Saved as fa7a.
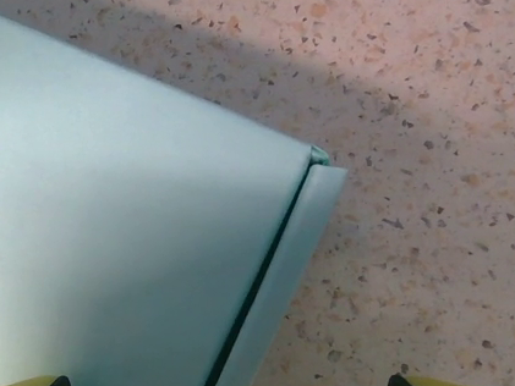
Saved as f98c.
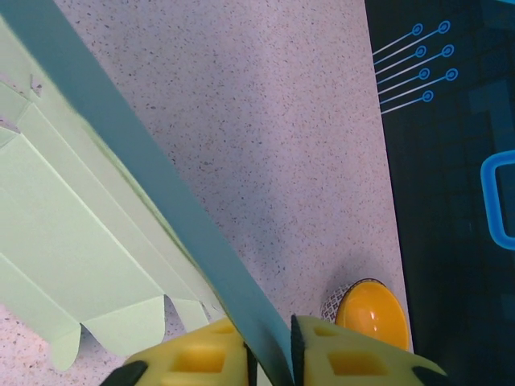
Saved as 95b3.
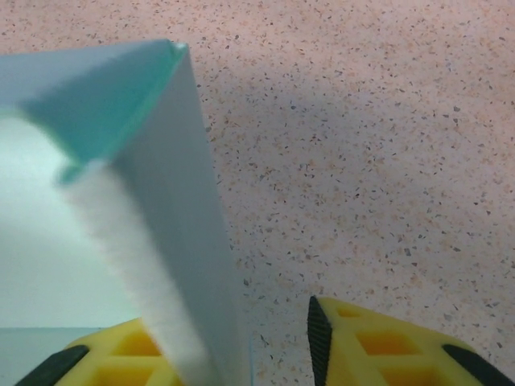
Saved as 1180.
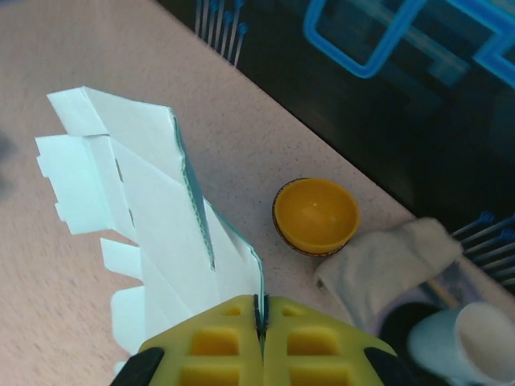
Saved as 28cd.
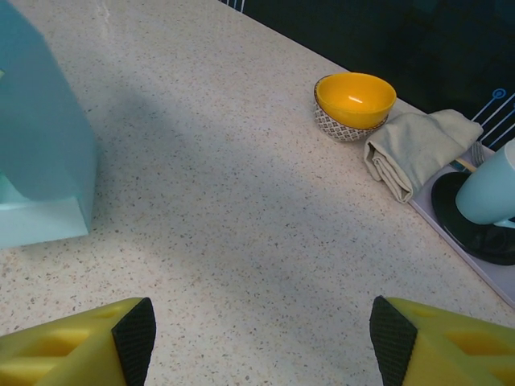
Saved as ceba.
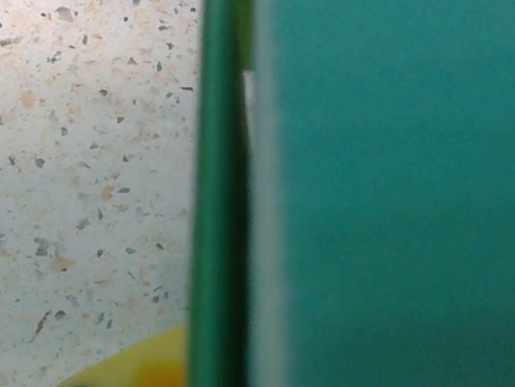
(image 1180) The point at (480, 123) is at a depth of 40 cm.
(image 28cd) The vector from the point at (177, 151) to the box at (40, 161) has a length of 20 cm.
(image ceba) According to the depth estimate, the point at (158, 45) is 13 cm from the camera.
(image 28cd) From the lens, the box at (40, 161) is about 23 cm away.
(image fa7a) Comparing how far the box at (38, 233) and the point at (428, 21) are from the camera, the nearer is the box at (38, 233).
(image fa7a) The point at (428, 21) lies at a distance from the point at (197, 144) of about 8 cm.
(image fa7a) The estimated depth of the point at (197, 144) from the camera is 9 cm.
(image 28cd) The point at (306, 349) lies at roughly 32 cm from the camera.
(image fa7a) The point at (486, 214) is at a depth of 13 cm.
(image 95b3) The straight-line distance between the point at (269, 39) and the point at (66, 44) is 17 cm.
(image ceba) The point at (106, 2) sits 13 cm from the camera.
